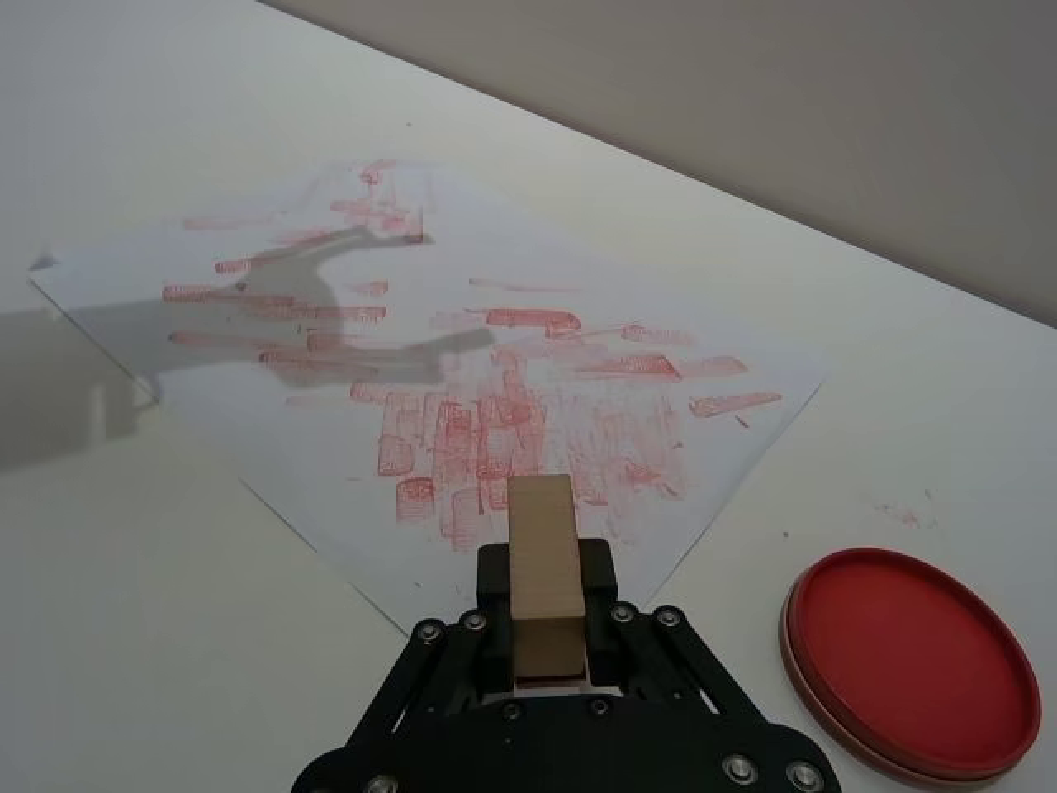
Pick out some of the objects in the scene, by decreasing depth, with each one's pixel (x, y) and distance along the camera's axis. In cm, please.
1. white paper sheet: [377, 347], 26.1 cm
2. red ink pad: [917, 676], 17.0 cm

